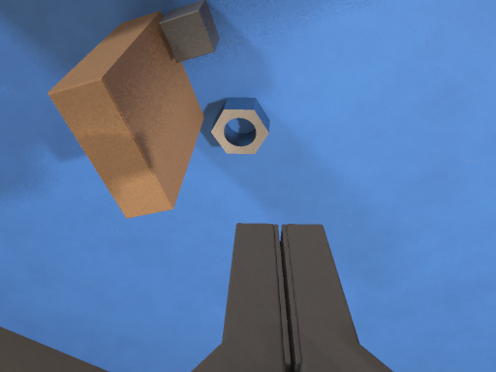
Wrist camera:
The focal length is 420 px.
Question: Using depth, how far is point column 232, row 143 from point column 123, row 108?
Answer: 10.6 cm

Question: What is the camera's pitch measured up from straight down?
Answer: 38 degrees

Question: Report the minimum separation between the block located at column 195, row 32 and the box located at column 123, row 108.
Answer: 0.4 cm

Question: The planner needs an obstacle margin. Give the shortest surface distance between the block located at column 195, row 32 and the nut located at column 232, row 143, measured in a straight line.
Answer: 3.7 cm

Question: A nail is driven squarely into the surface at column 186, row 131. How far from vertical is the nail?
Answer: 90 degrees

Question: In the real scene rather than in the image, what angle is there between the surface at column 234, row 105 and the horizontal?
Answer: 89 degrees

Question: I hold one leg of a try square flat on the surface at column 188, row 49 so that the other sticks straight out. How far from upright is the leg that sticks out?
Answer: 0 degrees

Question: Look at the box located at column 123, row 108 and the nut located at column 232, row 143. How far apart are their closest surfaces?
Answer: 0.7 cm

